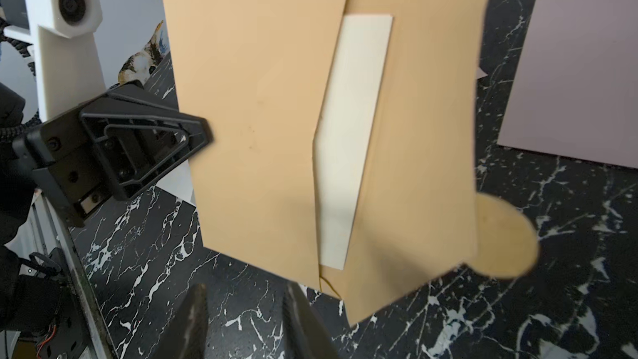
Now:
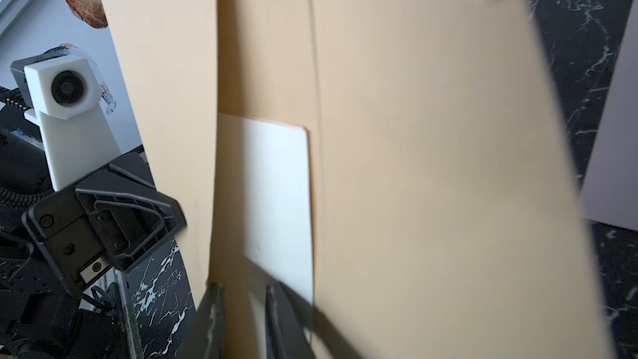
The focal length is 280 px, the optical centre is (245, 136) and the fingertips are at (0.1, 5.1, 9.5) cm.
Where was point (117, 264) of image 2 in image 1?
[120, 193]
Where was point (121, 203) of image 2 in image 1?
[138, 126]
